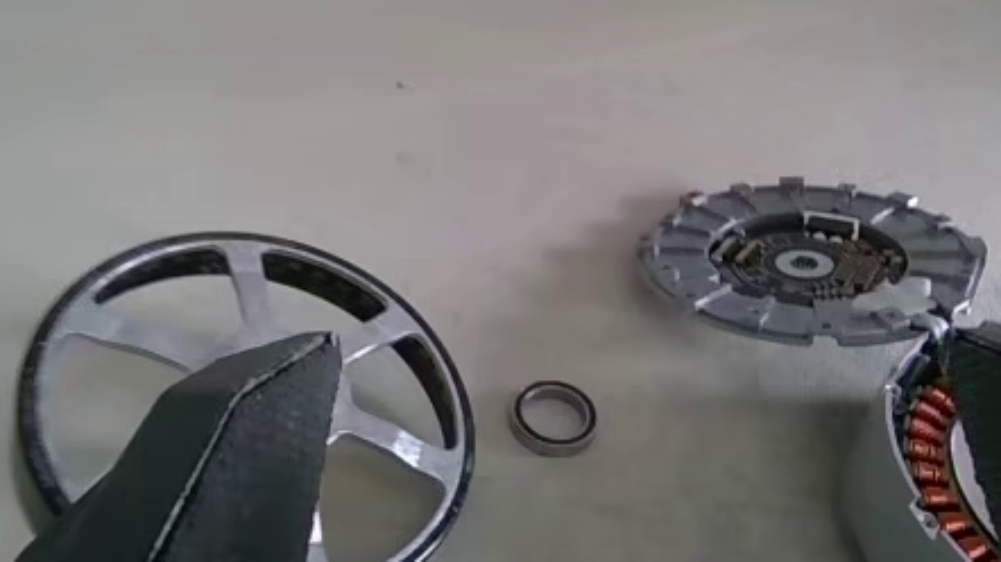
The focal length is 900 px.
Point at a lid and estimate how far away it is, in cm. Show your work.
Position in the image: (791, 264)
Opposite edges: (642, 243), (977, 282)
Apparent size = sqrt((977 - 642)^2 + (282 - 243)^2) = 337 px
Actual size: about 8.8 cm
Distance from the camera = focal length * actual size / apparent size = 900 * 8.8 / 337 = 23.5 cm
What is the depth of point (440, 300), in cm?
23.6
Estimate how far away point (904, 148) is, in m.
0.343
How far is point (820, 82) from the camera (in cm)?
37.6
